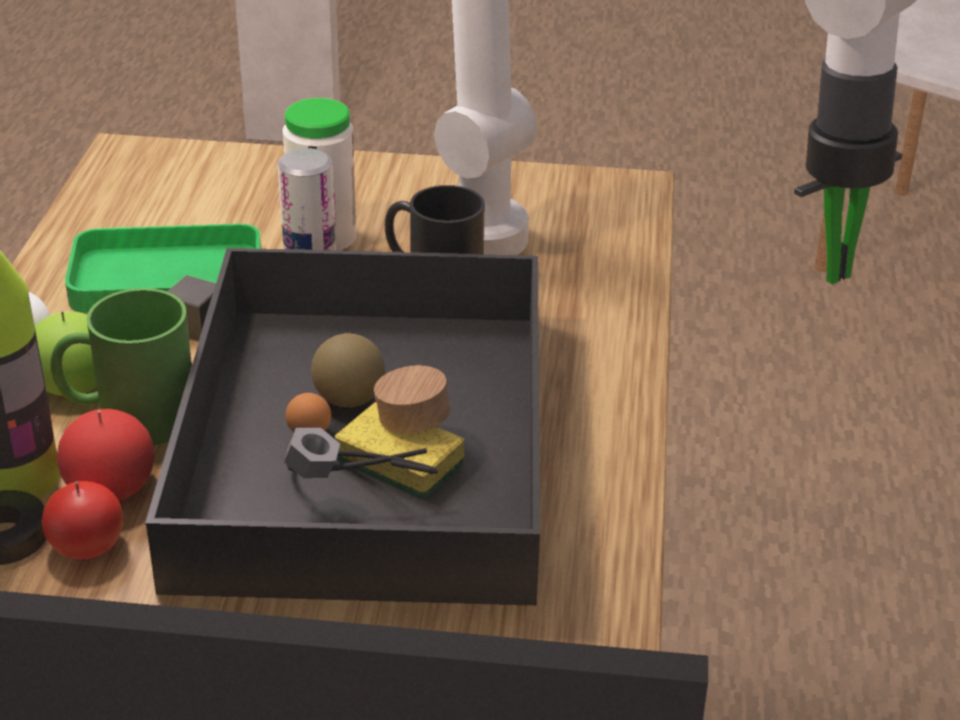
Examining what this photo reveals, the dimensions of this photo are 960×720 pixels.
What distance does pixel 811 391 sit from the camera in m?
2.84

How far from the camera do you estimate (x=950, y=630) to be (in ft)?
7.75

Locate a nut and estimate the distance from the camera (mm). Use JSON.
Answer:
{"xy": [311, 453], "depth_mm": 1308}

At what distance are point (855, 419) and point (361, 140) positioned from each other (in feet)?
4.44

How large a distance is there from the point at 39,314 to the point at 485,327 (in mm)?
422

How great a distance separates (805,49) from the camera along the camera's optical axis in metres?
4.01

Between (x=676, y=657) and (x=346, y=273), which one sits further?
(x=346, y=273)

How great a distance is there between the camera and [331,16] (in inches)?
133.69

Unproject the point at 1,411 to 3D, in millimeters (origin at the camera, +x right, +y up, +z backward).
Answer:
(-385, -41, -1295)

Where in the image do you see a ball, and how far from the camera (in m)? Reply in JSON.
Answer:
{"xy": [308, 412], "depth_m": 1.401}

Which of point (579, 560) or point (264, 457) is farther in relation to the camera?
point (264, 457)

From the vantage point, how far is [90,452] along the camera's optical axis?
131.0cm

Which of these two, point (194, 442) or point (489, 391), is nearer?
point (194, 442)

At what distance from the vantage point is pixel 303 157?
62.04 inches

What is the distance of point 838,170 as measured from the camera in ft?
4.38

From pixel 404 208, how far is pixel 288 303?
14.8 cm

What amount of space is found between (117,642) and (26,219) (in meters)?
2.54

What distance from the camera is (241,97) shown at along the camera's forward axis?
3747 mm

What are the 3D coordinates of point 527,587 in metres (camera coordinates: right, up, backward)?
(0.037, -0.177, -1.252)
